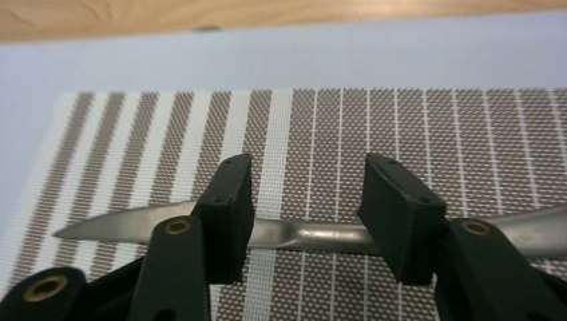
How far does the knife located at (301, 234) lie from the point of view of this shot (millimetres)? No need to be exact. That's 124mm.
Estimate the distance from the camera to pixel (268, 14). Report lengths in millimetres. No need to be exact. The camera is 201mm from pixel (268, 14).
how far between pixel (62, 19) and pixel (103, 138)
Report lengths in millimetres. No need to be exact. It's about 158mm.
Along the viewing direction, how far away is pixel (62, 19) (millimetres)? No need to be exact. 246mm.
Quick one: depth of pixel (424, 159) (millimetres)? No need to be exact. I'd say 129mm.
Distance between pixel (499, 72) and the knife located at (301, 234) please
Report lengths in millimetres. No need to be exact. I get 120mm.
Quick one: depth of pixel (499, 72) (millimetres)? No need to be exact. The camera is 136mm from pixel (499, 72).
Work out how far pixel (103, 138) is from the camera's viewpoint. Report lengths in millimetres. No need to be exact. About 167mm.
